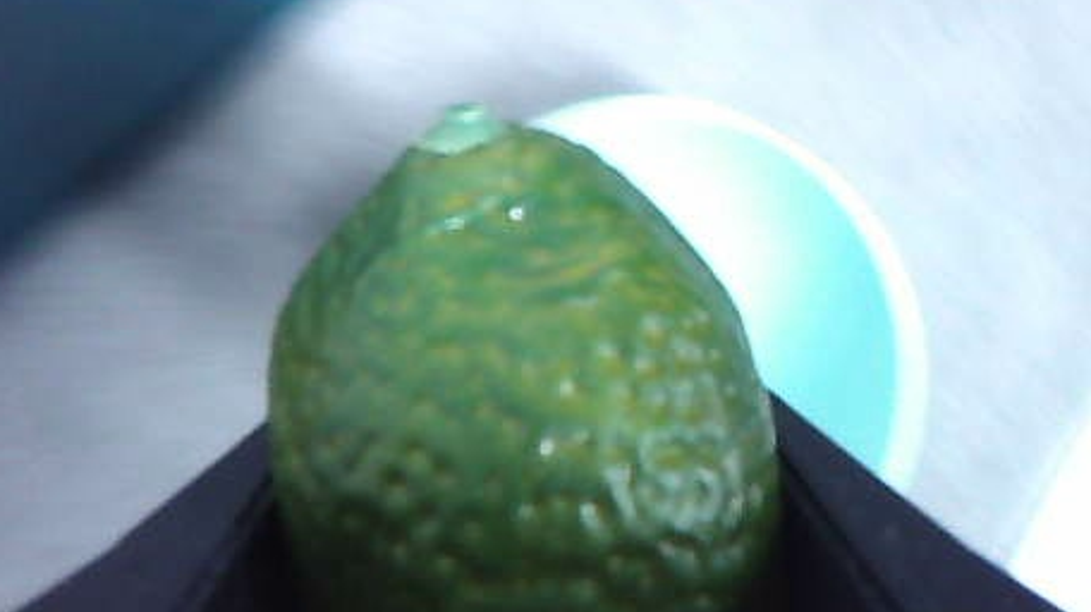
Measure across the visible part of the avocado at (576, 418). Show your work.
True span ≈ 4.4 cm
Opposite edges: (269, 418), (771, 418)
Apparent span = 771 − 269 = 502 px
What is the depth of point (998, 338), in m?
0.33
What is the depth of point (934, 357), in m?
0.32
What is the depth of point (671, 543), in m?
0.08
